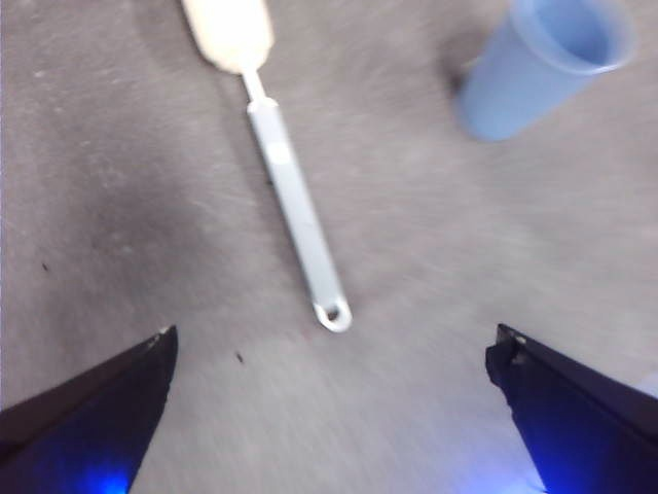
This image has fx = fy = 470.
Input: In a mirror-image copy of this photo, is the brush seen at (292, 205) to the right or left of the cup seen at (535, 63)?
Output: right
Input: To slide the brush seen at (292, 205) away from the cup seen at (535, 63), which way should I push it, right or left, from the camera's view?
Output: left
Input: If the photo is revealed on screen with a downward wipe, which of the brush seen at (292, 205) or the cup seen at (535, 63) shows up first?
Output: the cup
